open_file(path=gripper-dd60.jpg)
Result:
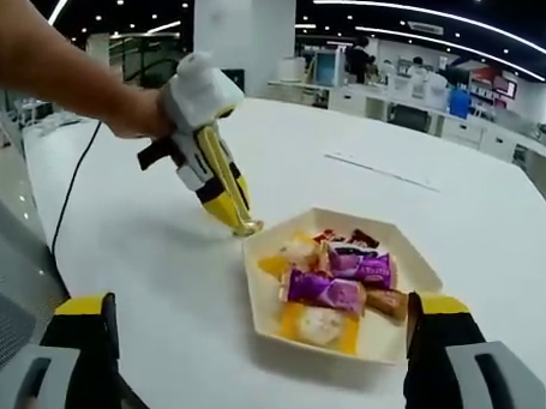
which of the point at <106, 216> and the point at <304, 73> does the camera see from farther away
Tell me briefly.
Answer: The point at <304, 73>.
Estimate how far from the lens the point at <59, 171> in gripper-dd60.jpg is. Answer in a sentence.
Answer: Its depth is about 47.0 cm.
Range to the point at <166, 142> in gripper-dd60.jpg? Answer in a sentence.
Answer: It's 25.5 cm away.
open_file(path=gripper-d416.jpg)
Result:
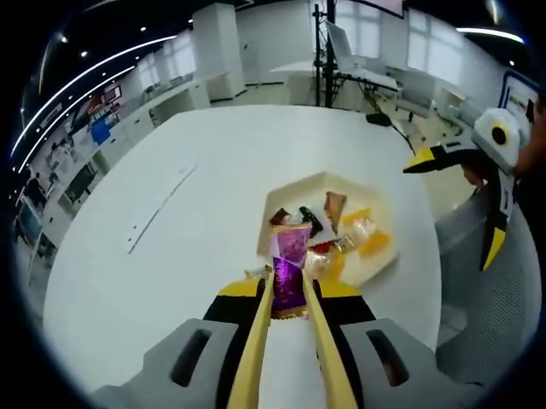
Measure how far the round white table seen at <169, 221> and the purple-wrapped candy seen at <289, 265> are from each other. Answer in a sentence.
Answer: I get 30.4 cm.
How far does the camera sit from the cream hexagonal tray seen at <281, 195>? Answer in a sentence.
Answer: The cream hexagonal tray seen at <281, 195> sits about 30.9 cm away.
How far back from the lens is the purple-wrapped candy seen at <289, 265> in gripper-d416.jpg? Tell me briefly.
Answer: Around 13.6 cm.
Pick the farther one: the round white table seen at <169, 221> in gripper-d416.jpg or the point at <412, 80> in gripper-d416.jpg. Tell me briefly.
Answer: The point at <412, 80> in gripper-d416.jpg, I'd say.
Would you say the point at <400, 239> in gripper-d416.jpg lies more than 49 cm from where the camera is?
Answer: No
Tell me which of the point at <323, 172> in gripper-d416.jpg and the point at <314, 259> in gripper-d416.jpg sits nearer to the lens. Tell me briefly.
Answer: The point at <314, 259> in gripper-d416.jpg, it seems.
